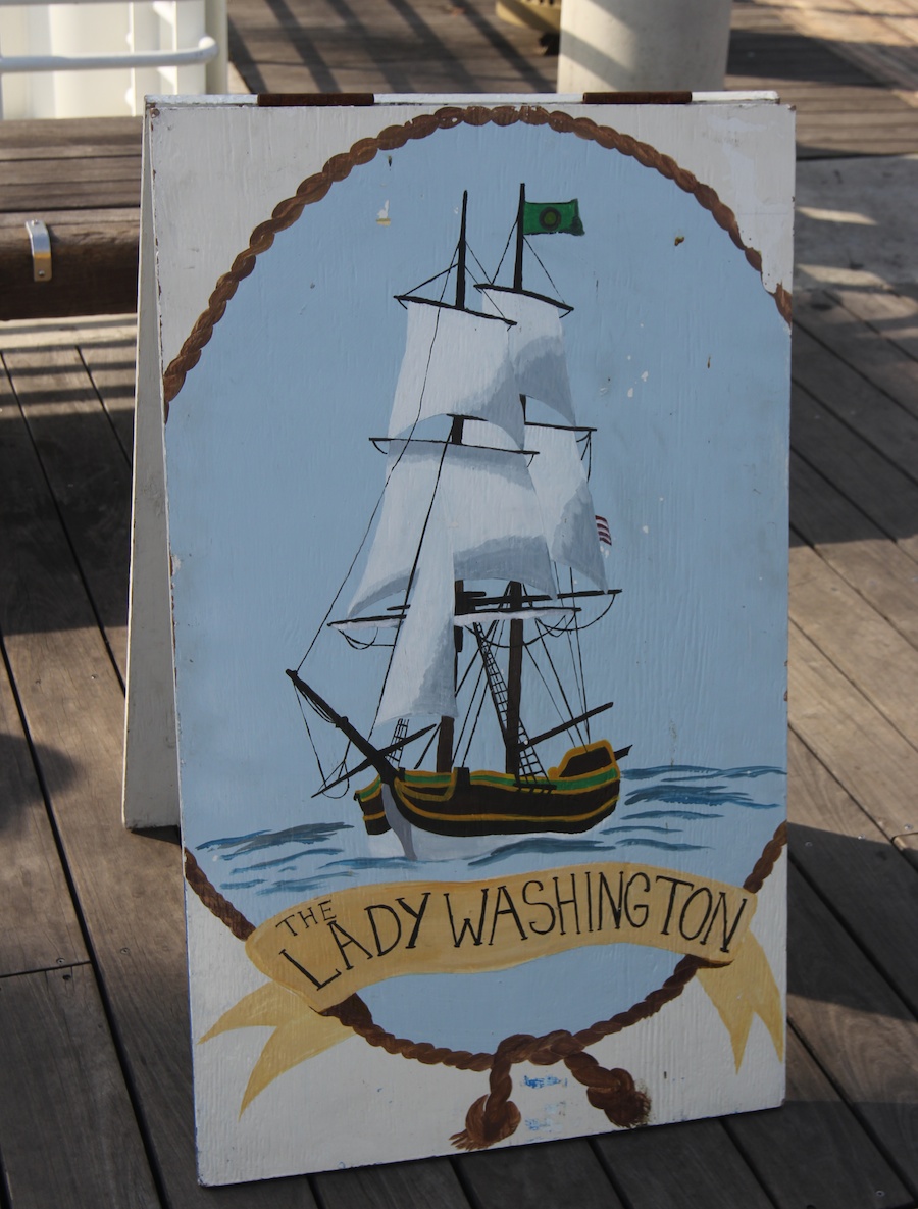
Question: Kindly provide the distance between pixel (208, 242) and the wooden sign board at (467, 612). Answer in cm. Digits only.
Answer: 41.5

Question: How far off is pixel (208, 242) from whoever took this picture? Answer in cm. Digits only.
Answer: 194.2

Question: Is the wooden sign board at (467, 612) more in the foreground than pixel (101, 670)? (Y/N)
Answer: Y.

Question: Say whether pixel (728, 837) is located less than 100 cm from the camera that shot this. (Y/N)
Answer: N.

